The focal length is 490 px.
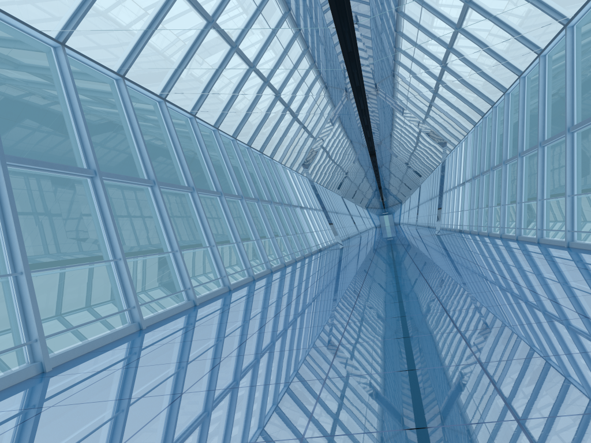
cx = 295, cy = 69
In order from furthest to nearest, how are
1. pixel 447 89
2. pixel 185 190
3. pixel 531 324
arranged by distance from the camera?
pixel 447 89 > pixel 185 190 > pixel 531 324

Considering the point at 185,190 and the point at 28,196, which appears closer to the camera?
the point at 185,190

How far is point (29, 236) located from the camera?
1548 inches

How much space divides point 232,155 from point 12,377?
28304mm

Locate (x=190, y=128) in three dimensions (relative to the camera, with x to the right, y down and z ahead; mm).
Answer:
(-7480, 4235, 34701)

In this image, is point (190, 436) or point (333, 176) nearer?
point (190, 436)

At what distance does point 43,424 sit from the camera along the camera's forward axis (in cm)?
315

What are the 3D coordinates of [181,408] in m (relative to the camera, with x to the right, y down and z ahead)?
(-0.72, 2.14, 3.08)

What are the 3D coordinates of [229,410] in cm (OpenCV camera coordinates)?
(-39, 204, 291)

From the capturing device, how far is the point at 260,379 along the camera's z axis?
347 centimetres

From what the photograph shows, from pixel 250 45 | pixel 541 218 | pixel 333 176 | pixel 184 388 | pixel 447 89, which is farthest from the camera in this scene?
pixel 333 176

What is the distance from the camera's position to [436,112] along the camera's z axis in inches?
606

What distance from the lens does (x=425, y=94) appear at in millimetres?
12487

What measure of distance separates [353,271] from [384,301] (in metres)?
4.77

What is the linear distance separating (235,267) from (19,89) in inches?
1224

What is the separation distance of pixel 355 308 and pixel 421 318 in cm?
131

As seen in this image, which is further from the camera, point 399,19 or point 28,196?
point 28,196

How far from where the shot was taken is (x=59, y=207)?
38704 millimetres

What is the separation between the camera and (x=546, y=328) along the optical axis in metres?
3.77

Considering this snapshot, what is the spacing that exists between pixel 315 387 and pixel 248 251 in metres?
24.5

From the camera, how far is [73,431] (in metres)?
2.94

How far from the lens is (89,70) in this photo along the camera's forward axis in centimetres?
4373

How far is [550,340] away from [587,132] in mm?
27832
